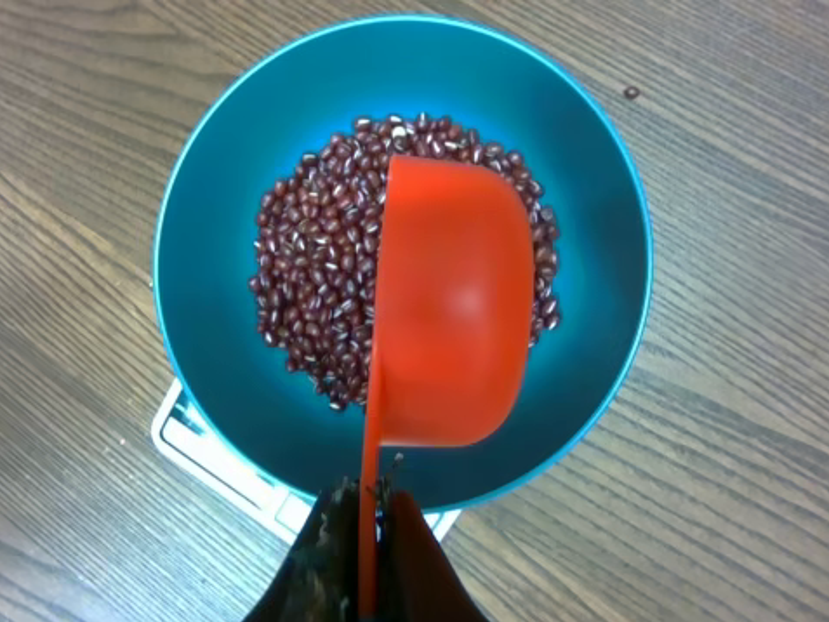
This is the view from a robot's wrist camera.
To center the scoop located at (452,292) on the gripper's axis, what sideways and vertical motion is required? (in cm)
1.2 cm to the right / 3.4 cm up.

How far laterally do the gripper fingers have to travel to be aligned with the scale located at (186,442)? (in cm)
9.9 cm to the left.

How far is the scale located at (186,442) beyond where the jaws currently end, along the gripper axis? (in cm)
15.9 cm.

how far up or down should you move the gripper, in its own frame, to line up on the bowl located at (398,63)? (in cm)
6.8 cm up.

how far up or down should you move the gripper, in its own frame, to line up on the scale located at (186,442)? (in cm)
10.8 cm down.

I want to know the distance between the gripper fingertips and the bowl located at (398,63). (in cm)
16.9 cm.

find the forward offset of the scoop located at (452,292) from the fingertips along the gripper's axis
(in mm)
18 mm.

